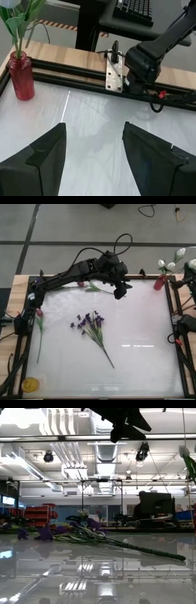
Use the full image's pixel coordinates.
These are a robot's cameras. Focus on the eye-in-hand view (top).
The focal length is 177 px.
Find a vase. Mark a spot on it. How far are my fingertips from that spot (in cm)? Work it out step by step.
Where the fingertips would meet: pixel (96, 130), depth ≈ 11.0 cm
Vase: pixel (22, 80), depth ≈ 41.7 cm
Forward = object depth - fingertip depth = 41.7 - 11.0 = 30.7 cm
Right of the fingertips ≈ -14.7 cm
Down from the fingertips ≈ -6.5 cm
Total distance = √(forward² + right² + down²) = √(30.7² + (-14.7)² + (-6.5)²) = 34.7 cm
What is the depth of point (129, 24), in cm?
65.3
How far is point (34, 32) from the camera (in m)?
2.06
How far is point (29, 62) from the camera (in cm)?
40.4
